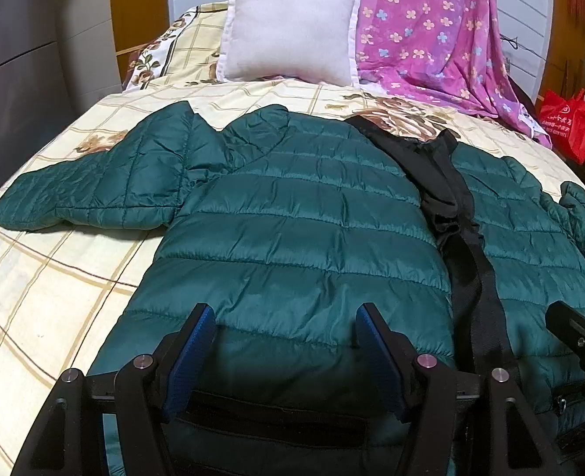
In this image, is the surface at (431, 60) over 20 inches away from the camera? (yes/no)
yes
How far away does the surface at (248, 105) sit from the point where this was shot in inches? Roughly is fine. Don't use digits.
eighteen inches
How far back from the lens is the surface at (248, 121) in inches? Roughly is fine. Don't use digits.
twelve inches
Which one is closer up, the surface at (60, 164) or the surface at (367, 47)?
the surface at (60, 164)
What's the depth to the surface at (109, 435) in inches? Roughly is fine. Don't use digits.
three inches
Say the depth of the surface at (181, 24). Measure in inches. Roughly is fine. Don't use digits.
twenty-seven inches
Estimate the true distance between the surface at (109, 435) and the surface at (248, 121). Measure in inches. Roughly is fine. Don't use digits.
thirteen inches
